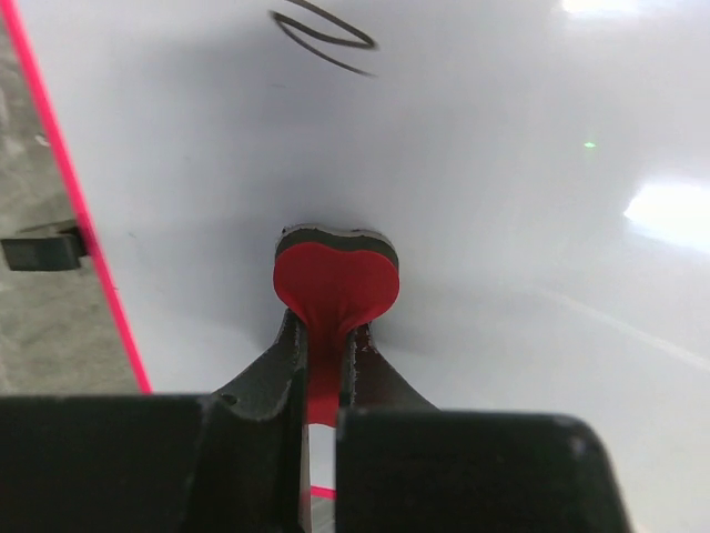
Depth-wise, which is further back, the spot at 148,265 or the spot at 519,162?
The spot at 148,265
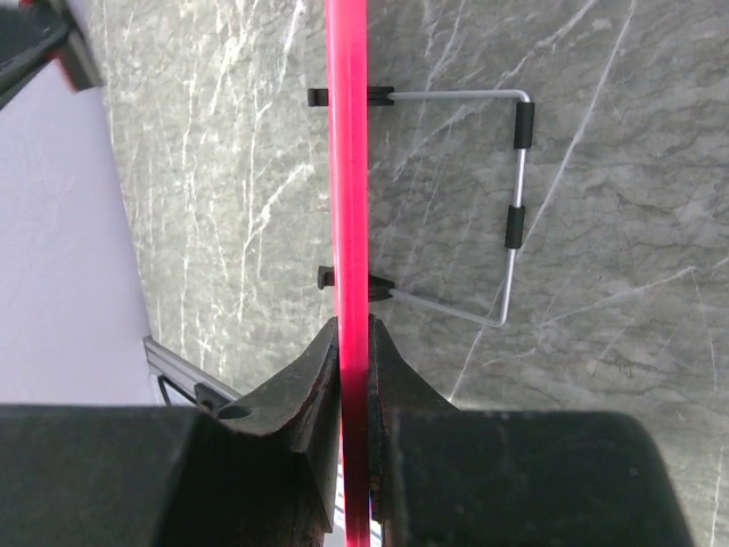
Depth-wise, which is further back, the spot at 314,293 or the spot at 148,315?
The spot at 148,315
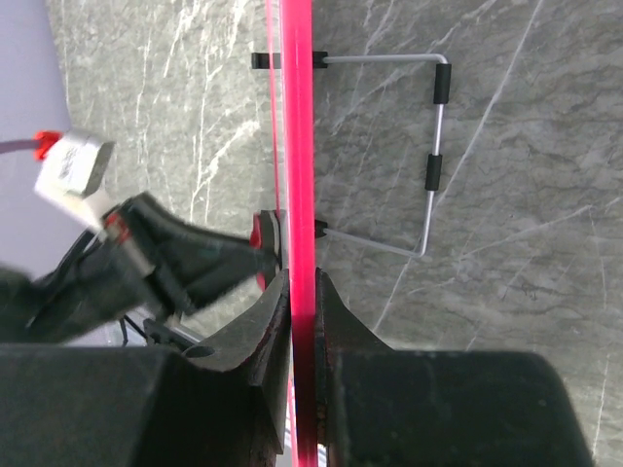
Depth-wise, which is further back, the spot at 291,60 or the spot at 479,61?
The spot at 479,61
